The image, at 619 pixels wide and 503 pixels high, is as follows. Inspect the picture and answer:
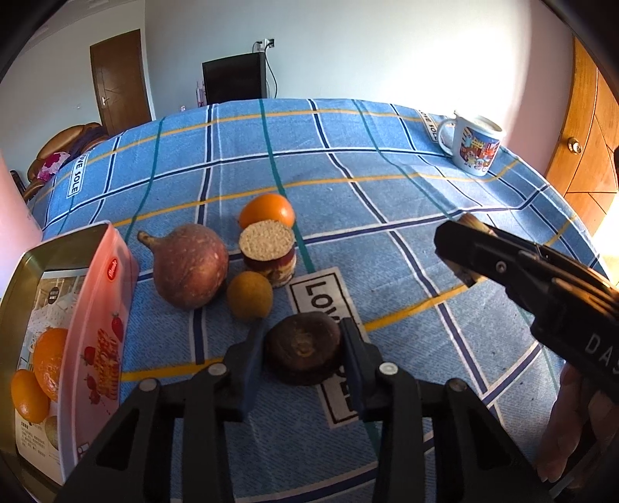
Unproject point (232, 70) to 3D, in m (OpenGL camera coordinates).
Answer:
(-0.490, 1.355, -1.178)

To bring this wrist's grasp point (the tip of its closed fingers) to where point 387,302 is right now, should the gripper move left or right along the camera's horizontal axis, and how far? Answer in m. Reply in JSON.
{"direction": "right", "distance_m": 0.054}

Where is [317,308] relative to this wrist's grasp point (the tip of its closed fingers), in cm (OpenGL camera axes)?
(0.9, 0.9, -0.9)

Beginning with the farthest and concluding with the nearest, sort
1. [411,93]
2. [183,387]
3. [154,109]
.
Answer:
1. [154,109]
2. [411,93]
3. [183,387]

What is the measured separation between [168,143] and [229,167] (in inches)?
4.28

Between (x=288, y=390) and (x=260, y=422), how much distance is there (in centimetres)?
2.2

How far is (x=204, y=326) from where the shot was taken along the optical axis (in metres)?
0.129

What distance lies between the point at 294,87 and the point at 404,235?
151.4cm

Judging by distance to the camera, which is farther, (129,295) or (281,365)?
(129,295)

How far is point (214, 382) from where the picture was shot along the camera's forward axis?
68 millimetres

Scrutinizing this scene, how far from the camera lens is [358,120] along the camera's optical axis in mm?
312

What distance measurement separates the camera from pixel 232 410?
0.204 ft

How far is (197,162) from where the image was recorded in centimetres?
25.4

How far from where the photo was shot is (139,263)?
159mm

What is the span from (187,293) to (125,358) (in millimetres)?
68

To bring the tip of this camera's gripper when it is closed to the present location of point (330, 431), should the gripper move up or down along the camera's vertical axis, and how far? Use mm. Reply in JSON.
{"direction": "down", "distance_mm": 46}

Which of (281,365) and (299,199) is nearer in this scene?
(281,365)

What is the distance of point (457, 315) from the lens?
13.6 cm

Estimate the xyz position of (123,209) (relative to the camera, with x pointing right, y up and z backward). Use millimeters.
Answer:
(-205, 63, -208)

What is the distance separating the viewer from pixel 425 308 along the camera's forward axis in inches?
5.49

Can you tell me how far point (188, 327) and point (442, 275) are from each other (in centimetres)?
18.1

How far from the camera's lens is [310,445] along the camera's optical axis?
88 millimetres

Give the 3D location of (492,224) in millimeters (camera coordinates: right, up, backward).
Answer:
(219, 46, -206)

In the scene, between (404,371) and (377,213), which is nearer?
(404,371)

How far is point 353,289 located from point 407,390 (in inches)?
3.53

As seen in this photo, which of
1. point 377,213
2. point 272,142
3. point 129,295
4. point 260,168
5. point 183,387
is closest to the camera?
point 183,387

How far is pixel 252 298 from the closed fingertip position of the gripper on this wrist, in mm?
32
